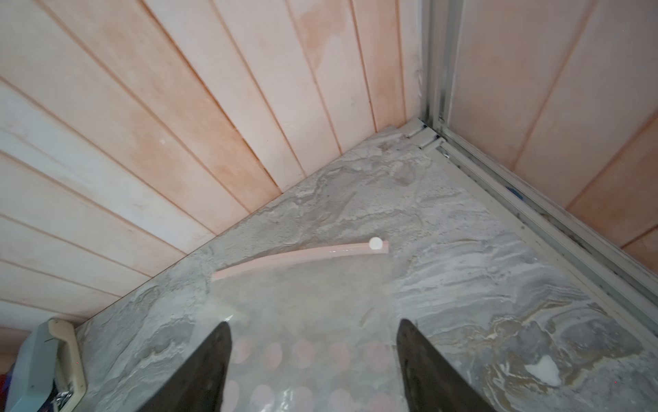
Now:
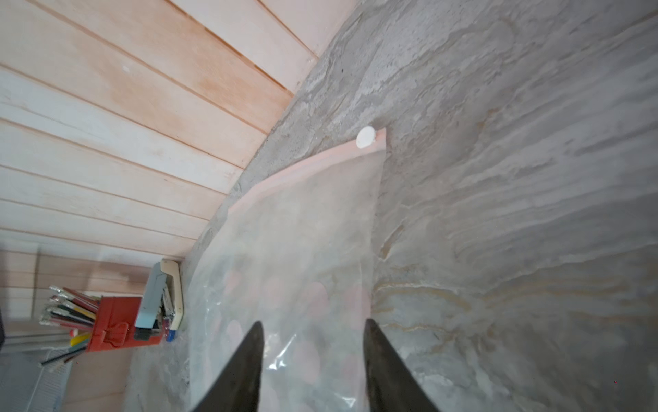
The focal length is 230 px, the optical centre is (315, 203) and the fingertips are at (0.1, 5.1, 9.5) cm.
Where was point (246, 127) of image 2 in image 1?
[236, 204]
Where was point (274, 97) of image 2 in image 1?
[267, 190]
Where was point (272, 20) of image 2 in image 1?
[287, 147]
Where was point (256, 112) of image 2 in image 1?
[249, 196]
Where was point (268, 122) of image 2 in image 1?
[255, 204]
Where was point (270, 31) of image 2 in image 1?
[285, 155]
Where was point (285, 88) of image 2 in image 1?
[277, 186]
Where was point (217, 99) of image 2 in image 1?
[224, 180]
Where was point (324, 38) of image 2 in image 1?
[314, 167]
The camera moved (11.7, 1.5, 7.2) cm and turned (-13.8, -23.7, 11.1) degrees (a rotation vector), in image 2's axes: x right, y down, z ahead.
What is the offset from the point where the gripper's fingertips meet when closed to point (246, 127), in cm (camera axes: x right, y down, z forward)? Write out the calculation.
Match in image 1: (236, 204)
Lens distortion: small
Without the rotation = (236, 204) rotated by (13.8, 23.7, -11.1) degrees = (330, 154)
Parallax in x = 330 - 246 = 84 px
Pixels from centre = 330 - 315 = 15 px
Depth = (focal length * move right - pixels from centre * move ahead) / parallax = (230 * 11.7 - 15 * 7.2) / 84 = (2691 - 108) / 84 = 2583 / 84 = 30.8 cm
Right of the camera ≈ -9.3 cm
Down from the camera ≈ -9.5 cm
From the fingertips = (right, down, depth) - fingertips = (-9.3, -9.5, 30.8) - (0.1, 5.1, 9.5) = (-9.4, -14.6, 21.3) cm
Is that point where the fingertips would close? no
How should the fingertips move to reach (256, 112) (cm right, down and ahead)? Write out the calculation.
Match in image 1: (249, 196)
Lens distortion: small
Without the rotation = (249, 196) rotated by (13.8, 23.7, -11.1) degrees = (340, 143)
Parallax in x = 340 - 256 = 84 px
Pixels from centre = 340 - 315 = 25 px
Depth = (focal length * move right - pixels from centre * move ahead) / parallax = (230 * 11.7 - 25 * 7.2) / 84 = (2691 - 180) / 84 = 2511 / 84 = 29.9 cm
Right of the camera ≈ -7.6 cm
Down from the camera ≈ -11.0 cm
From the fingertips = (right, down, depth) - fingertips = (-7.6, -11.0, 29.9) - (0.1, 5.1, 9.5) = (-7.7, -16.1, 20.4) cm
Is that point where the fingertips would close? no
